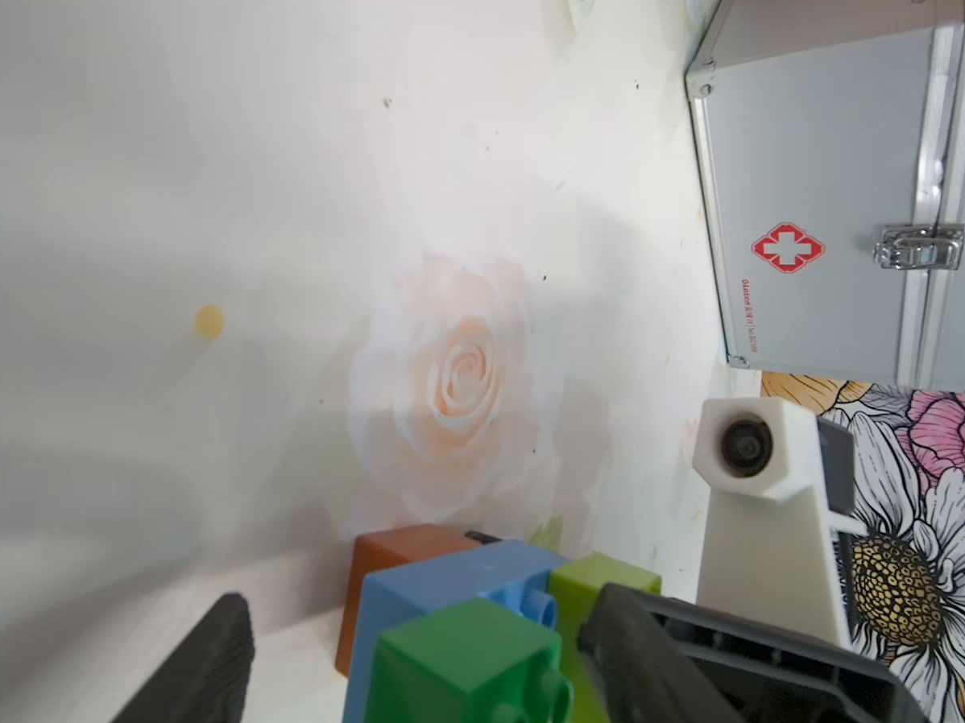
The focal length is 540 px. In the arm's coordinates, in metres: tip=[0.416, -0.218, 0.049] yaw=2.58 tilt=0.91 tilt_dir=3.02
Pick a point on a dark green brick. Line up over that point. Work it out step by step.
Dark green brick: at (461, 687)
Where the gripper would land: (287, 540)
Offset right in the image ≈ -0.010 m, after correcting for the viewing angle (in raw pixels, the point is right of the landing spot)
Offset up in the image ≈ 0.002 m
Image right, in the arm's axes = (cos(yaw), sin(yaw)) = (cos(2.58), sin(2.58)) = (-0.846, 0.533)
Image up, in the arm's axes = (-sin(yaw), cos(yaw)) = (-0.533, -0.846)
Move = offset right × image right + offset up × image up = -0.010 × (-0.846, 0.533) + 0.002 × (-0.533, -0.846) = (0.007, -0.007) m
Goal = tip + move = (0.416, -0.218) + (0.007, -0.007) = (0.423, -0.225) m
Length of the move = √(0.007² + (-0.007)²) = 0.010 m
Already lined up (within 0.02 m)? 0.010 < 0.02, so yes
